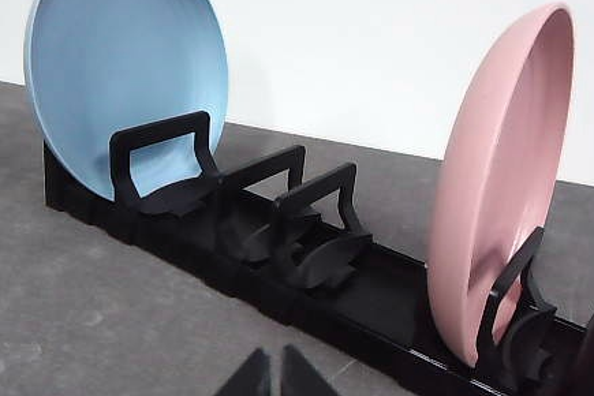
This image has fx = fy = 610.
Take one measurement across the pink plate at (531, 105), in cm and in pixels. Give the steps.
Real size ≈ 17.2 cm
Edge pixels: (454, 351), (540, 8)
Size in the image = √((540 - 454)² + (351 - 8)²) = 354 px
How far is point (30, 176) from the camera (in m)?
0.542
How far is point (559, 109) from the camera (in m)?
0.403
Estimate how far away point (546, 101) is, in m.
0.398
